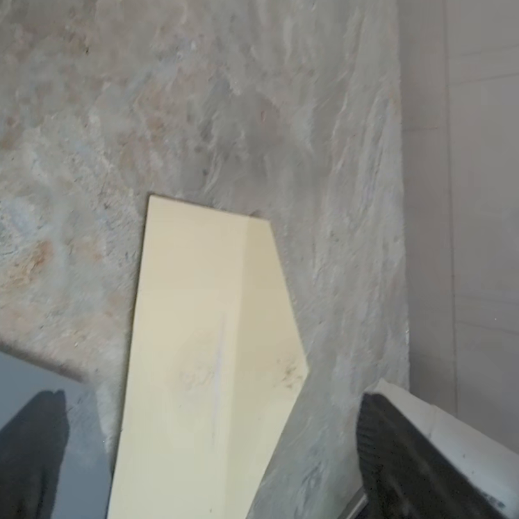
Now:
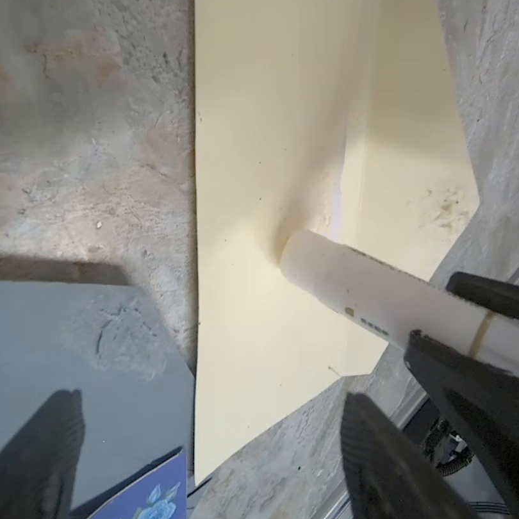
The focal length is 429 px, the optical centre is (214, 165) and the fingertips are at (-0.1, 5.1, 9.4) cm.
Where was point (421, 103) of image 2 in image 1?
[269, 300]
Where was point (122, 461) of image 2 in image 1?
out of view
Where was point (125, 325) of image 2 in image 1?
[79, 414]
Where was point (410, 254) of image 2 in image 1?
[269, 408]
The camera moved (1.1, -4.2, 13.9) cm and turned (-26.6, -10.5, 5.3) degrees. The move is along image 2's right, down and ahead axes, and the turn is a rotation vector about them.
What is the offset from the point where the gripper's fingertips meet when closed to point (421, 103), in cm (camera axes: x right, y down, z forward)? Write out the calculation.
Match in image 1: (269, 300)
Lens distortion: small
With the camera's turn undone = (269, 300) rotated by (26.6, 10.5, -5.3) degrees = (353, 88)
Shift in x = 353 − 421 = -68 px
Pixels from centre = 353 − 214 = 139 px
Depth = (focal length × move right − pixels from centre × move ahead) ÷ shift = (429 × 1.1 − 139 × 13.9) ÷ (-68) = (471.9 − 1932.1) ÷ (-68) = -1460.2 ÷ (-68) = 21.5 cm
Right of the camera ≈ 10.4 cm
Down from the camera ≈ -2.9 cm
From the fingertips = (right, down, depth) − fingertips = (10.4, -2.9, 21.5) − (-0.1, 5.1, 9.4) = (10.5, -8.0, 12.1) cm
Would the fingertips close on that exact spot? no
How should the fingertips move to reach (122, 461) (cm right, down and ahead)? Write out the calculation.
Match in image 1: out of view, so can't triangulate
Depth by eye ≈ 17.2 cm
Right of the camera ≈ -3.6 cm
Down from the camera ≈ 11.0 cm
From the fingertips = (right, down, depth) − fingertips = (-3.6, 11.0, 17.2) − (-0.1, 5.1, 9.4) = (-3.5, 5.9, 7.8) cm
Would the fingertips close on that exact spot? no
